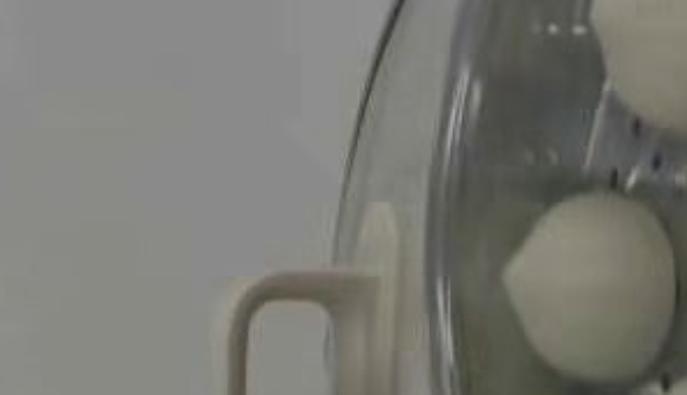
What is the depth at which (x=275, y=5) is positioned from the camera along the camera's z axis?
1.821ft

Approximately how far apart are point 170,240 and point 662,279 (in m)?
0.330

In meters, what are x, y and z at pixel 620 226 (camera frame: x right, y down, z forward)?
(0.103, 0.012, 0.315)

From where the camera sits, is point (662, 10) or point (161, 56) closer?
point (662, 10)

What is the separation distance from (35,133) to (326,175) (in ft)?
0.684

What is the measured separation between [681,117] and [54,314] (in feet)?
1.299

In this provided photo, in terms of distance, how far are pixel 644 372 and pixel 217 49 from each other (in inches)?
14.21

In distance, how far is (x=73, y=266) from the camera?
511 millimetres

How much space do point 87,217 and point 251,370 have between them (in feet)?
0.521

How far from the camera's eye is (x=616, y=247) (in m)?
0.308

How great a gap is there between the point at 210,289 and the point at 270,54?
174mm

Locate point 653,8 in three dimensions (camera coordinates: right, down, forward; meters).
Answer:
(0.097, -0.060, 0.273)

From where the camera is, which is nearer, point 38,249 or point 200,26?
point 38,249

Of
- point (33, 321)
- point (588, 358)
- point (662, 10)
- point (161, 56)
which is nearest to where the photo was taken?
point (662, 10)

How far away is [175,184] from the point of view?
537 millimetres

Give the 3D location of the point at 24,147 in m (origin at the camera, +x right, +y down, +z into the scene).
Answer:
(-0.225, -0.037, 0.514)

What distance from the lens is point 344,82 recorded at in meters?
0.566

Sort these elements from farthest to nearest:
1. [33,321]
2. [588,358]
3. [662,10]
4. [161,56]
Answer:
[161,56], [33,321], [588,358], [662,10]

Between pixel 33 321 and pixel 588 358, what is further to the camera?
pixel 33 321

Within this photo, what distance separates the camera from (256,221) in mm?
544

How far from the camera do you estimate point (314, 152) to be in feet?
1.831

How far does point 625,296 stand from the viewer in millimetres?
296

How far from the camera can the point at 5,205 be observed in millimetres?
506
